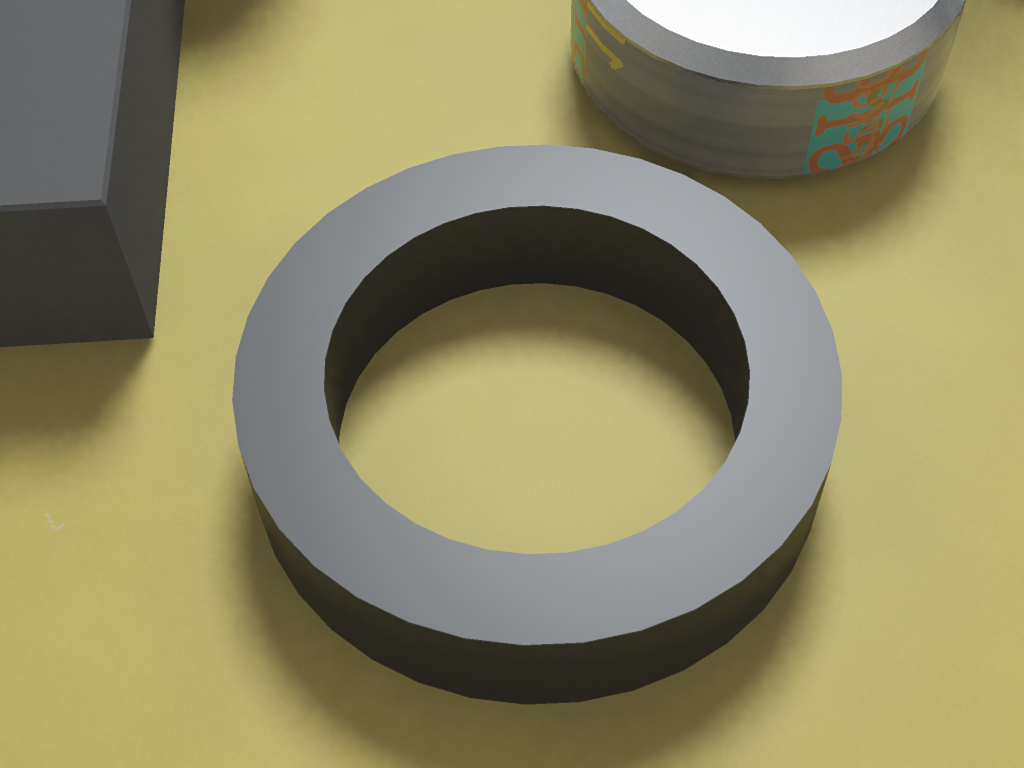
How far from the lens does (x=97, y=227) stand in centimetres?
27.0

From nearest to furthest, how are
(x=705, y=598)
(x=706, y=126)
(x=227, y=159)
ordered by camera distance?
1. (x=705, y=598)
2. (x=706, y=126)
3. (x=227, y=159)

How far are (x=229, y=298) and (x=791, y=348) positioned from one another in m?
0.116

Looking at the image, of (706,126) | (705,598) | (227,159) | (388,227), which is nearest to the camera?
(705,598)

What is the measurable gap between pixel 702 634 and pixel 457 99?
146 mm

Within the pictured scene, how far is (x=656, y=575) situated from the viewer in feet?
0.786

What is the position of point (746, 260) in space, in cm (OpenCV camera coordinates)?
(4.4, -2.3, 27.7)

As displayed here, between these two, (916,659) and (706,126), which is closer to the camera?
(916,659)

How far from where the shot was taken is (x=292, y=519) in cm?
24.7

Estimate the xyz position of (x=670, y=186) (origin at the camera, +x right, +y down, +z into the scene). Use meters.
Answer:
(0.031, -0.038, 0.288)

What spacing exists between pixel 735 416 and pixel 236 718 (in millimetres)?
107

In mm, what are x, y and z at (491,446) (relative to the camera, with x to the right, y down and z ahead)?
(-4, 12, 283)

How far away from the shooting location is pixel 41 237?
10.66 inches

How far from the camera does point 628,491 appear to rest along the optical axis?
277mm

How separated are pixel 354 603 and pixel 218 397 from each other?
6.7cm

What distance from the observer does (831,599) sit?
10.36 inches

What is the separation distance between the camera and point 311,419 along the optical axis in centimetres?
25.8

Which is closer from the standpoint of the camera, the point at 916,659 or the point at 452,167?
the point at 916,659

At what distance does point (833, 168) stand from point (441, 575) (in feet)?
0.441

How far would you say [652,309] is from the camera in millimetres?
299

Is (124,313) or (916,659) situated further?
(124,313)

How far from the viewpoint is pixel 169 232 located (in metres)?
0.315

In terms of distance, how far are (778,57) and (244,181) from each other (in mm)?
117
